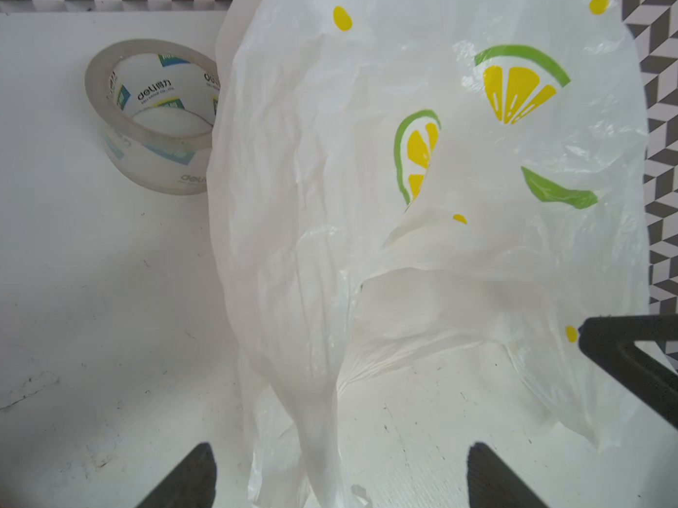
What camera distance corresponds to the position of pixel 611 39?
216 millimetres

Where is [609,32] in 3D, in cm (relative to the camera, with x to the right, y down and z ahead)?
(16.8, -13.0, 21.5)

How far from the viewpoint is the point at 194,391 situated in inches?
8.45

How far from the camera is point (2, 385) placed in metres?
0.18

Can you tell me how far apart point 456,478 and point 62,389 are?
11.41 inches

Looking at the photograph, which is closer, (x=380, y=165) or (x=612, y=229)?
(x=380, y=165)

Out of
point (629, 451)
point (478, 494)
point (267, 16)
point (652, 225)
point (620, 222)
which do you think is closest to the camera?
point (478, 494)

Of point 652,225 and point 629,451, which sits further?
point 652,225

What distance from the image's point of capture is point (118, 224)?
0.787ft

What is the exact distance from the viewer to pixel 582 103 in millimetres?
224

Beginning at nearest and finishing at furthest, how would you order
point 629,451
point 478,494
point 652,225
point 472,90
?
point 478,494, point 472,90, point 629,451, point 652,225

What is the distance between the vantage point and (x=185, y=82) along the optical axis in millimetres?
277

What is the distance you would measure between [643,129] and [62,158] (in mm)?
412

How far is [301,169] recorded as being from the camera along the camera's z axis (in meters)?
0.14

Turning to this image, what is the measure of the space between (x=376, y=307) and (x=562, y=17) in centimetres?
22.9

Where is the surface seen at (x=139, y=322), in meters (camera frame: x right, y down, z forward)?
(-0.138, 0.045, 0.219)

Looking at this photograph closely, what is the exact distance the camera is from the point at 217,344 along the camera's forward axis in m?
0.23

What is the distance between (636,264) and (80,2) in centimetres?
51.3

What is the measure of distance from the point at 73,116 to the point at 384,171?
0.874 feet

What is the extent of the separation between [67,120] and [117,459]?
24.2cm

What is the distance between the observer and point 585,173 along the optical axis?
234 mm

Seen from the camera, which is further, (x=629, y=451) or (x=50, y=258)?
(x=629, y=451)

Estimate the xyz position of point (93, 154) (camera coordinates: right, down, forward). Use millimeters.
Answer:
(-195, -73, 254)
